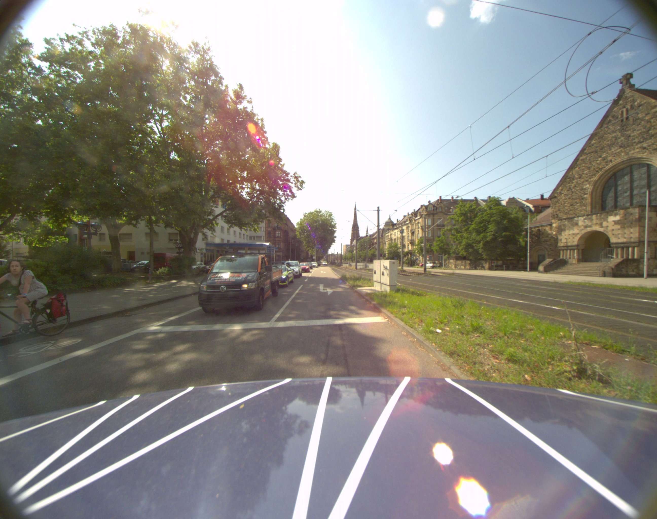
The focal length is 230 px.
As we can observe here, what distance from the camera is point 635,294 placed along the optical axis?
10330 mm

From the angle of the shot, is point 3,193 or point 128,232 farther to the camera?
point 128,232

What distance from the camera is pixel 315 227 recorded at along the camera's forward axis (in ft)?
258

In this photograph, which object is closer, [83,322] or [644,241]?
[83,322]

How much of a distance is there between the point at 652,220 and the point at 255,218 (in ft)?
131

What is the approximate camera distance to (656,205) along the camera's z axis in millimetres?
23709

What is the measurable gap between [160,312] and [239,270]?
3.17 m

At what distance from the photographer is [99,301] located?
9834 millimetres

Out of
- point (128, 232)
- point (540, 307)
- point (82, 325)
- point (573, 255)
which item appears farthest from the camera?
point (128, 232)

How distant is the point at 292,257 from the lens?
2881 inches

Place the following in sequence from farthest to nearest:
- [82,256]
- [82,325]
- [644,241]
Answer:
[644,241] → [82,256] → [82,325]

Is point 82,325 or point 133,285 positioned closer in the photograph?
point 82,325

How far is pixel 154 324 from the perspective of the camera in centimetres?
679

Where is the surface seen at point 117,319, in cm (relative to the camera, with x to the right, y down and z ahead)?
(-684, 185, 744)

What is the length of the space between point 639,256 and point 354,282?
29306 millimetres

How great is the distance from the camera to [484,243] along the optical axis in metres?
37.4

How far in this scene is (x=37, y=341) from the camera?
199 inches

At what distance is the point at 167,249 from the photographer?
41.0m

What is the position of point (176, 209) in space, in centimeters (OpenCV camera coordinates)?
(-1098, -372, 1652)

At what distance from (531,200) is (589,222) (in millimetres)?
65132

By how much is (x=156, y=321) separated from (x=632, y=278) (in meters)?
35.4

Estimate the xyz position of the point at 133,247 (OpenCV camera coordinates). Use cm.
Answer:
(-3559, -258, 4185)

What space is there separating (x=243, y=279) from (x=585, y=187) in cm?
4290
